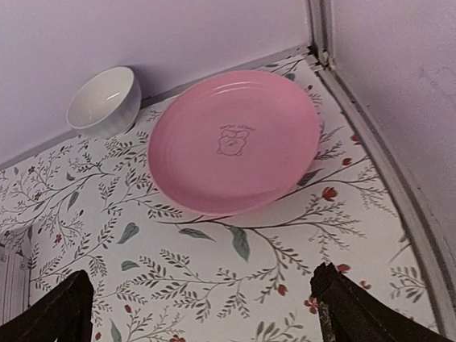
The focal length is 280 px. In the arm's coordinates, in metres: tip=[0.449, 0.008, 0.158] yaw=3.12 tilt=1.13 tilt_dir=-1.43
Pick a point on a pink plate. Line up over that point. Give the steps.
Pink plate: at (233, 144)
Going straight down, the gripper lands at: (260, 308)
Offset right in the picture ≈ -0.010 m
Offset up in the picture ≈ 0.177 m
Picture right, in the arm's axes = (cos(yaw), sin(yaw)) = (cos(3.12), sin(3.12)) = (-1.000, 0.022)
Picture up, in the arm's axes = (-sin(yaw), cos(yaw)) = (-0.022, -1.000)
Move = offset right × picture right + offset up × picture up = -0.010 × (-1.000, 0.022) + 0.177 × (-0.022, -1.000) = (0.006, -0.177) m
Goal = tip + move = (0.449, 0.008) + (0.006, -0.177) = (0.455, -0.169) m
Length of the move = √(0.006² + (-0.177)²) = 0.177 m
Lined up to begin with (within 0.02 m)? 0.177 ≥ 0.02, so no
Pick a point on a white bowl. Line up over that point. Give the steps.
White bowl: at (113, 115)
Going straight down, the gripper lands at: (260, 308)
Offset right in the picture ≈ -0.146 m
Offset up in the picture ≈ 0.221 m
Picture right, in the arm's axes = (cos(yaw), sin(yaw)) = (cos(3.12), sin(3.12)) = (-1.000, 0.022)
Picture up, in the arm's axes = (-sin(yaw), cos(yaw)) = (-0.022, -1.000)
Move = offset right × picture right + offset up × picture up = -0.146 × (-1.000, 0.022) + 0.221 × (-0.022, -1.000) = (0.141, -0.224) m
Goal = tip + move = (0.449, 0.008) + (0.141, -0.224) = (0.590, -0.216) m
Length of the move = √(0.141² + (-0.224)²) = 0.265 m
Lined up to begin with (within 0.02 m)? 0.265 ≥ 0.02, so no
